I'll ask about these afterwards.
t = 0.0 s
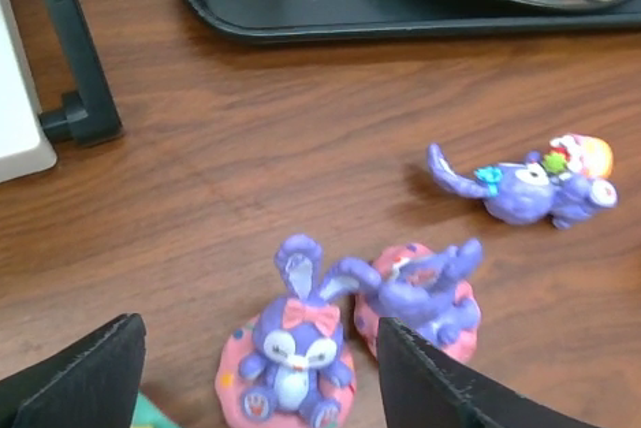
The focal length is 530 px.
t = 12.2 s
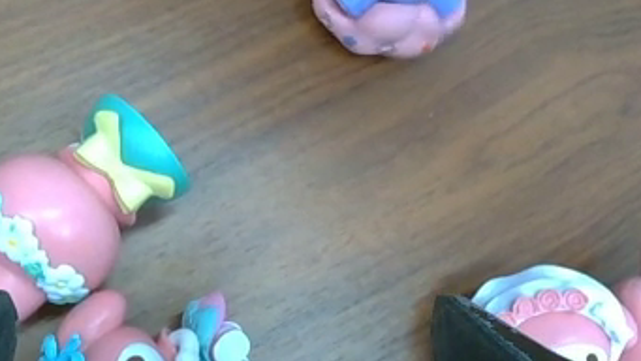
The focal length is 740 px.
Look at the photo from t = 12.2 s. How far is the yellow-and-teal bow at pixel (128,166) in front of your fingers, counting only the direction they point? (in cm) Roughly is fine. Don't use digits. Six centimetres.
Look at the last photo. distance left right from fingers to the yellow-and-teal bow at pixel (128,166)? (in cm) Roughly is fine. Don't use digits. Three centimetres to the left.
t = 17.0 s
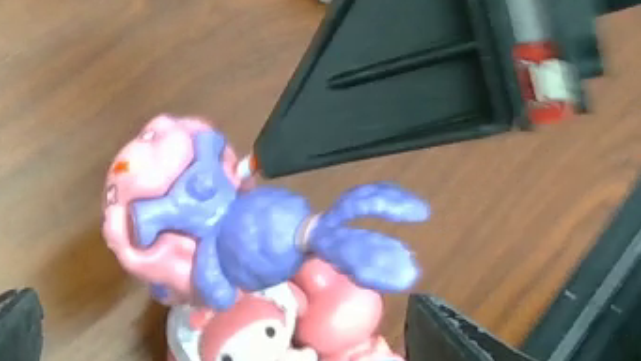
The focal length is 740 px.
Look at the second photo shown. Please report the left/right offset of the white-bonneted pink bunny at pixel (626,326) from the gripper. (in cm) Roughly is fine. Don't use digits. Twelve centimetres to the right.
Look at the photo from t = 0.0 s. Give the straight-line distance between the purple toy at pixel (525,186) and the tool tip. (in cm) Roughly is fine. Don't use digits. Seventeen centimetres.
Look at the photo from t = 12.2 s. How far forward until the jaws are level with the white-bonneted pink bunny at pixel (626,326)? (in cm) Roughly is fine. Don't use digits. Four centimetres.
